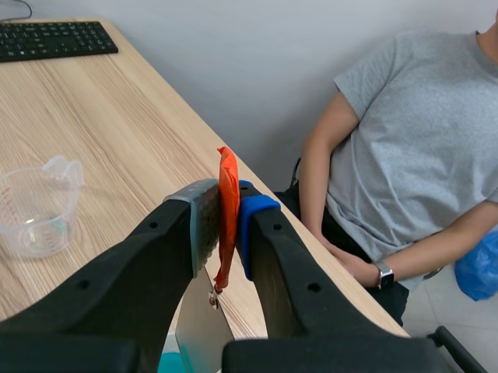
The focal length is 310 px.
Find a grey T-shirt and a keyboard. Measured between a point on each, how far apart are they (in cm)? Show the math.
Grey T-shirt: pixel (417, 162), depth ~ 69.2 cm
Keyboard: pixel (39, 40), depth ~ 63.7 cm
Gap in the image plane ~ 86.7 cm
Depth gap = 69.2 - 63.7 = 5.5 cm
Distance = sqrt(gap in the image plane**2 + depth gap**2) = sqrt(86.7**2 + 5.5**2) = 86.9 cm
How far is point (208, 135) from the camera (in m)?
0.63
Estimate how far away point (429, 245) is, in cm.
72.2
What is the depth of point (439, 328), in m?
1.30
